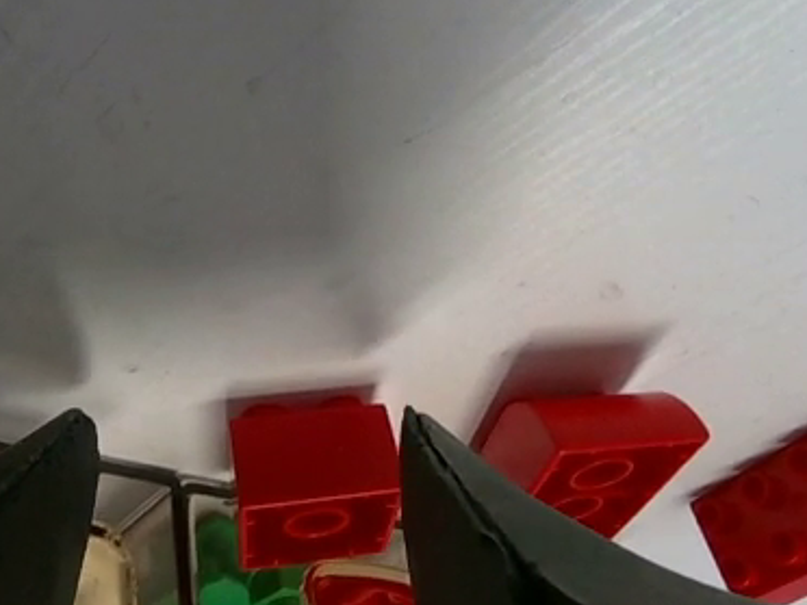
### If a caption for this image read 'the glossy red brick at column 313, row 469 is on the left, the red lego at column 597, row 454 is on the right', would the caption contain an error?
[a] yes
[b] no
b

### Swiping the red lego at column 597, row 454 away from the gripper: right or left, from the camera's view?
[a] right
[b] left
a

